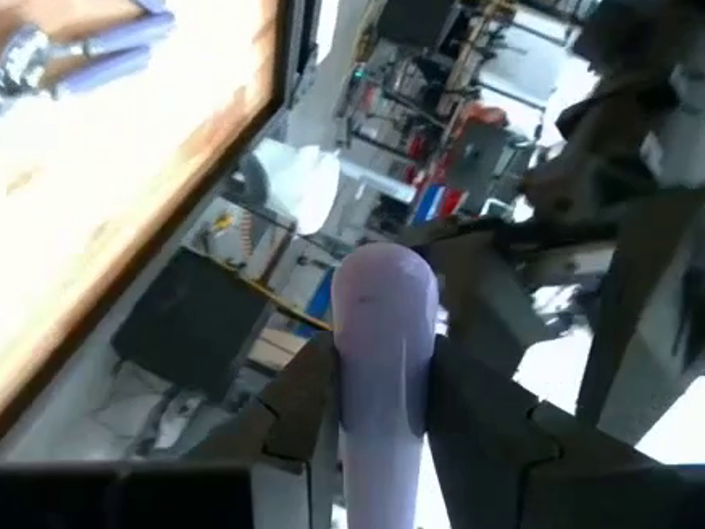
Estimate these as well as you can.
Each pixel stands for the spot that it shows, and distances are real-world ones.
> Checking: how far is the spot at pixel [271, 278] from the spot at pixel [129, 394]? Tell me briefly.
It's about 6.1 feet.
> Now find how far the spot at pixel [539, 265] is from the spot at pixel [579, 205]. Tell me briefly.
0.1 feet
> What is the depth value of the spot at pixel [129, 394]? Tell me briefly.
Its depth is about 8.6 feet.
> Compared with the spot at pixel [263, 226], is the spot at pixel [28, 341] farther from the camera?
no
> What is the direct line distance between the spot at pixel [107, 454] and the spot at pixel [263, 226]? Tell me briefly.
Straight line: 6.0 feet.
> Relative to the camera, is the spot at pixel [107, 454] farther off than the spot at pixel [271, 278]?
no
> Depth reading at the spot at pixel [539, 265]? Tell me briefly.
About 0.7 feet.
